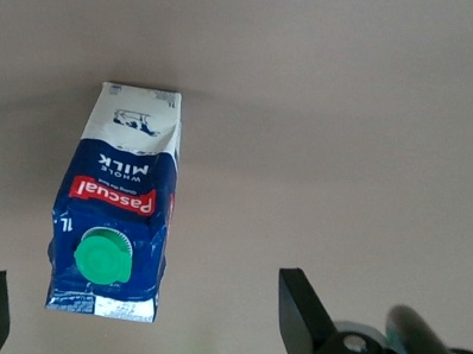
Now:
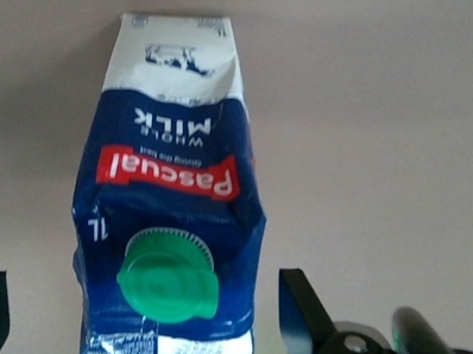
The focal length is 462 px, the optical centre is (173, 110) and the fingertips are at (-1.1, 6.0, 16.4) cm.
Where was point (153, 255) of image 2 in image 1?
[97, 244]
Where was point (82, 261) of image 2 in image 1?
[54, 244]
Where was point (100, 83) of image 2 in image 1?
[80, 132]
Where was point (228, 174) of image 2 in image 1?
[150, 200]
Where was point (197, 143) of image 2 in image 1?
[137, 179]
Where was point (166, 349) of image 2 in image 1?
[100, 306]
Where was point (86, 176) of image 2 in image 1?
[63, 192]
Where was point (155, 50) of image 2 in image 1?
[121, 114]
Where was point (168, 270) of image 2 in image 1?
[104, 251]
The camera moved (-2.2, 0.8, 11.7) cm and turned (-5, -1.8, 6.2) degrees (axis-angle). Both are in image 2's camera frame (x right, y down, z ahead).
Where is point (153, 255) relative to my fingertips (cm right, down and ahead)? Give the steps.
Same point in image 1: (97, 244)
Lens distortion: small
With the camera's turn undone = (97, 244) rotated by (5, 1.8, -6.2) degrees = (126, 207)
Shift in y = 207 - 255 = -48 px
Pixels from centre = 207 - 110 = 97 px
Depth = (focal length * move down - pixels from centre * move ahead) / shift = (462 * 0.8 - 97 * 11.7) / (-48) = (369.6 - 1134.9) / (-48) = -765.3 / (-48) = 15.9 cm
Right of the camera = (x - centre x) * depth / focal length = (153 - 173) * 15.9 / 462 = -0.7 cm
Down from the camera = (y - centre y) * depth / focal length = (255 - 110) * 15.9 / 462 = 5.0 cm
Offset = (right, down, depth) - fingertips = (-0.7, 5.0, 15.9) - (-1.1, 6.0, 16.4) = (0.4, -1.0, -0.5) cm
Between the fingers? maybe
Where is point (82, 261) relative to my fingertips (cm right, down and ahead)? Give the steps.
Same point in image 1: (54, 244)
Lens distortion: small
With the camera's turn undone = (54, 244) rotated by (5, 1.8, -6.2) degrees = (84, 211)
Shift in y = 211 - 261 = -50 px
Pixels from centre = 211 - 110 = 101 px
Depth = (focal length * move down - pixels from centre * move ahead) / shift = (462 * 0.8 - 101 * 11.7) / (-50) = (369.6 - 1181.7) / (-50) = -812.1 / (-50) = 16.2 cm
Right of the camera = (x - centre x) * depth / focal length = (82 - 173) * 16.2 / 462 = -3.2 cm
Down from the camera = (y - centre y) * depth / focal length = (261 - 110) * 16.2 / 462 = 5.3 cm
Offset = (right, down, depth) - fingertips = (-3.2, 5.3, 16.2) - (-1.1, 6.0, 16.4) = (-2.1, -0.7, -0.2) cm
Between the fingers? maybe
